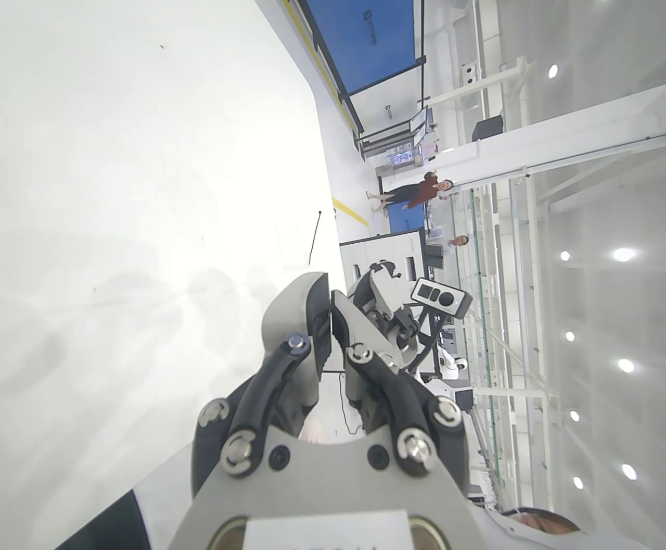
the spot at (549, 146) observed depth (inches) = 101
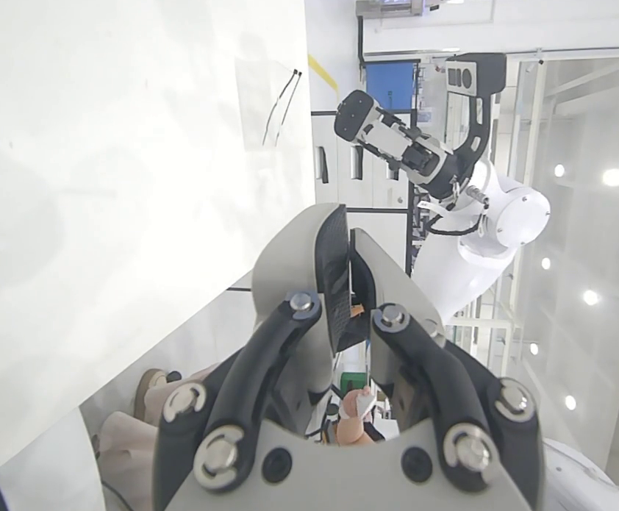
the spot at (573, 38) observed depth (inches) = 101
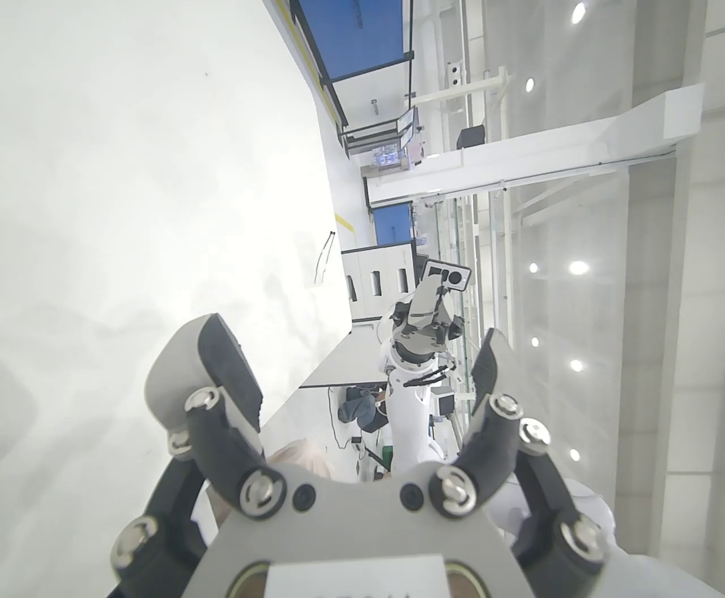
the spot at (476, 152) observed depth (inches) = 138
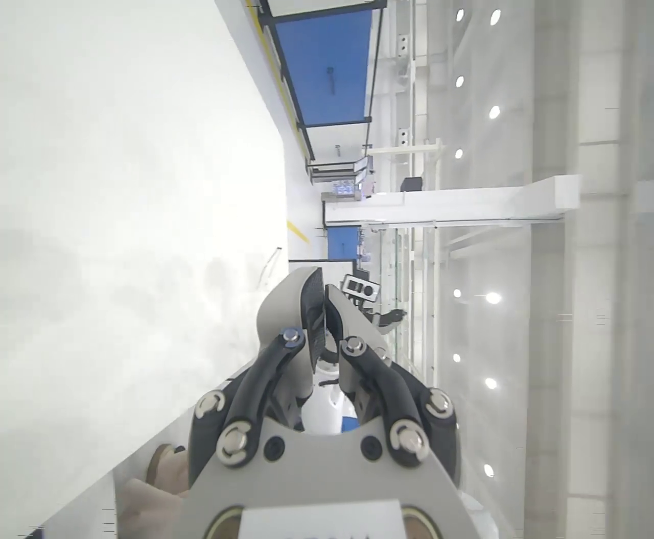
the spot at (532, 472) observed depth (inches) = 114
